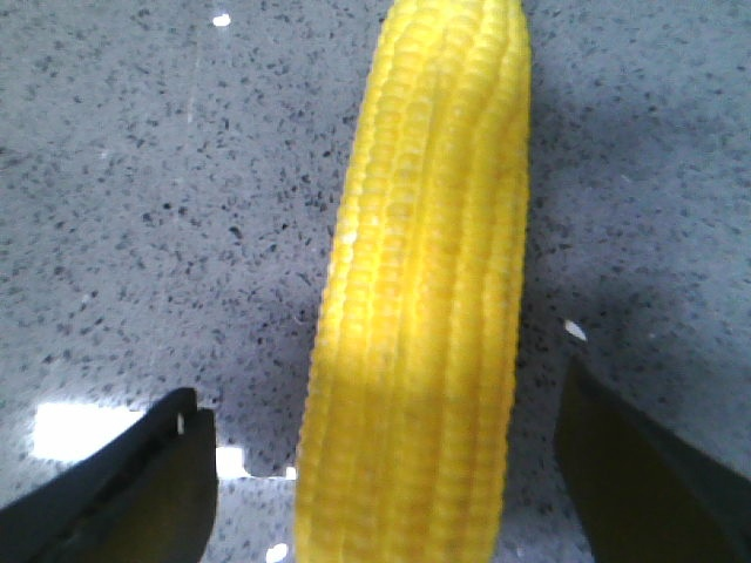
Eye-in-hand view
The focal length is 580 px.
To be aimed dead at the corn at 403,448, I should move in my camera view down.
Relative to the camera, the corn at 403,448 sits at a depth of thirteen centimetres.
